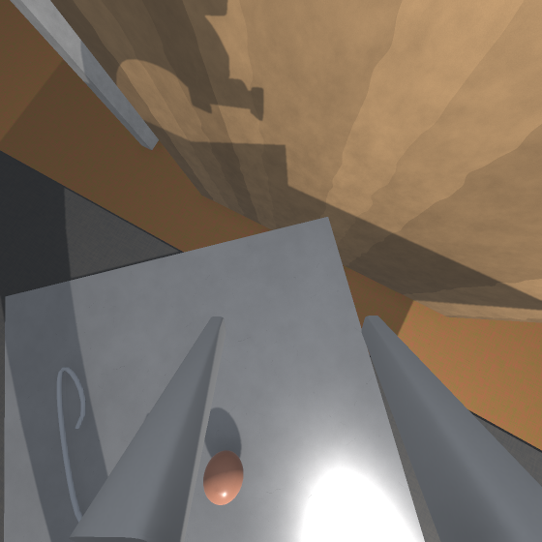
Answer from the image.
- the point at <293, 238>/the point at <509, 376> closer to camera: point at <293, 238>
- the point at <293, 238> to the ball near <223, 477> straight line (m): 0.258
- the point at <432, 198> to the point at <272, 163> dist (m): 0.394
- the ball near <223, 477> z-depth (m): 0.201
